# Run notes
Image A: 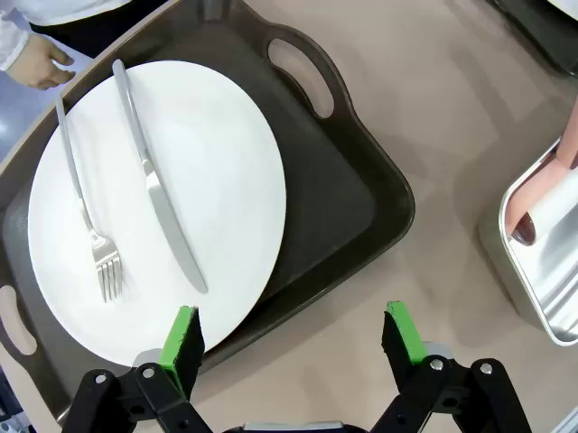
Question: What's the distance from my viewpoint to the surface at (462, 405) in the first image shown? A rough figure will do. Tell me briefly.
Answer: I'd estimate 9 cm.

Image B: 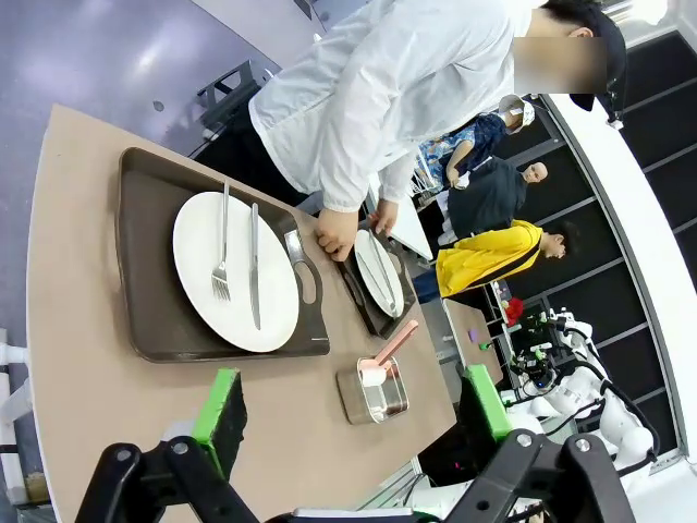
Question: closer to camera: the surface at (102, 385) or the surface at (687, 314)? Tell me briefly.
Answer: I'd say the surface at (102, 385).

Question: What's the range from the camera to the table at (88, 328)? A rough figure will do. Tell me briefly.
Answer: About 34 cm.

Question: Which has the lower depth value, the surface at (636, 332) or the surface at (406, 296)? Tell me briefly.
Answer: Going with the surface at (406, 296).

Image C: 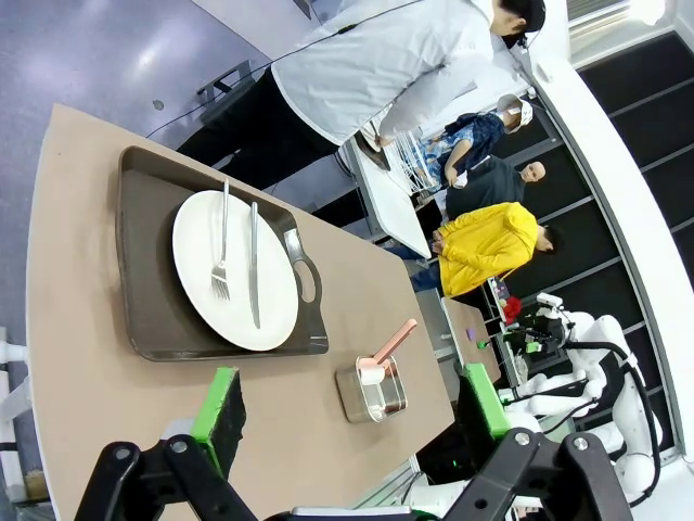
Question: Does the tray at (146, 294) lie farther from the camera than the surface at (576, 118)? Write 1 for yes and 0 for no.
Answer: 0

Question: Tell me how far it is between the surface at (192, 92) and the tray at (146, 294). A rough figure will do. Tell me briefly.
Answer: approx 208 cm

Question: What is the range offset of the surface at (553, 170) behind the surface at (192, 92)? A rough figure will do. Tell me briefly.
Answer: Roughly 150 cm farther from the camera.

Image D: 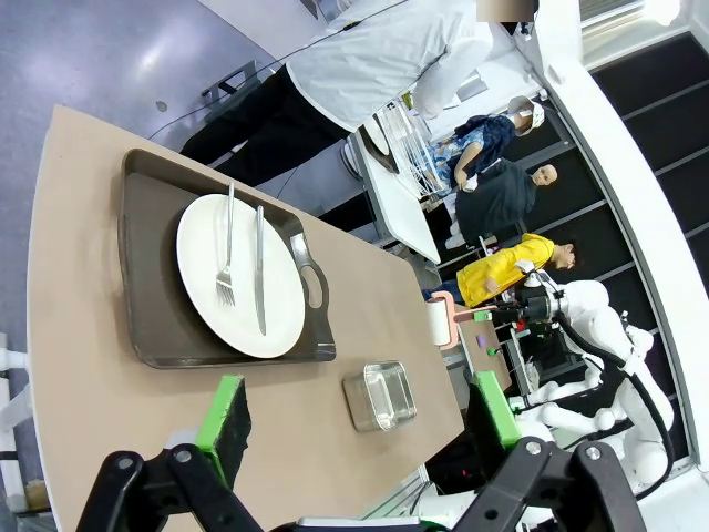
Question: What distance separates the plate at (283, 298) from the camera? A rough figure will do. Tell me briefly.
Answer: Looks like 63 cm.

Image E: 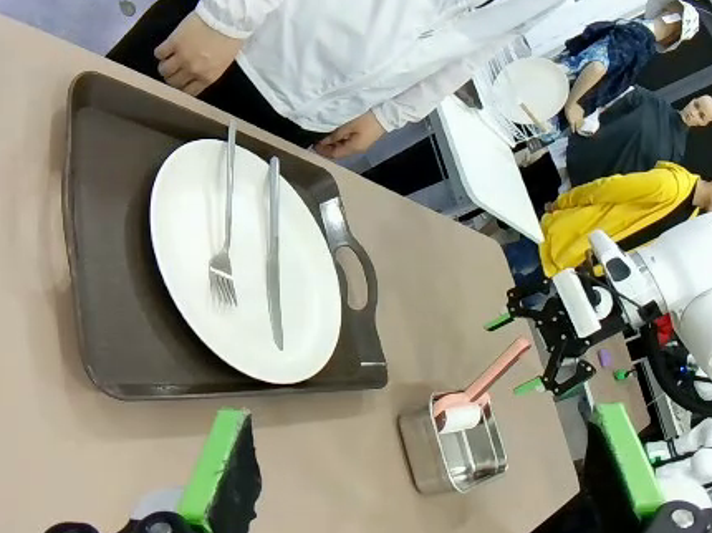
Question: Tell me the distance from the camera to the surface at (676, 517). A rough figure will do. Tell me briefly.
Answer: I'd say 10 cm.

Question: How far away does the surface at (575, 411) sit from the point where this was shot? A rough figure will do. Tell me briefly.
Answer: I'd say 210 cm.

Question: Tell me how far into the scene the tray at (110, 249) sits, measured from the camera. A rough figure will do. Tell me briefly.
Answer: That's 46 cm.

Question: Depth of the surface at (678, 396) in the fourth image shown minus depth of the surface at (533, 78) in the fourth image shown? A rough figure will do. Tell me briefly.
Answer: Something like -69 cm.

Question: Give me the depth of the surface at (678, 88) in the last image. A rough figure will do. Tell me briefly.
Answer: 354 cm, roughly.

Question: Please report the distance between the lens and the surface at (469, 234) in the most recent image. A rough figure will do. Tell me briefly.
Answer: Looks like 118 cm.

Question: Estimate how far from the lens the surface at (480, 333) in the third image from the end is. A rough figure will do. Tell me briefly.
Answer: I'd estimate 257 cm.

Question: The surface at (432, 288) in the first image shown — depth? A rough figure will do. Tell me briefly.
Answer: About 23 cm.

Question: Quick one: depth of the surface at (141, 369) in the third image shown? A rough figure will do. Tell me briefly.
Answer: About 38 cm from the camera.

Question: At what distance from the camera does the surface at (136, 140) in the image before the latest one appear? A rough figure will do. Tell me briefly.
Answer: It's roughly 49 cm from the lens.

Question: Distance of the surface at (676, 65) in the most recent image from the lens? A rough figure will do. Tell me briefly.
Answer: 354 cm, roughly.

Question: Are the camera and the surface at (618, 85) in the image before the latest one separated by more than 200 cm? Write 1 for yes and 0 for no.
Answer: 1

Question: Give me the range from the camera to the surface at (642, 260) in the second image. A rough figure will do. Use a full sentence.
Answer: The camera is 300 cm from the surface at (642, 260) in the second image.

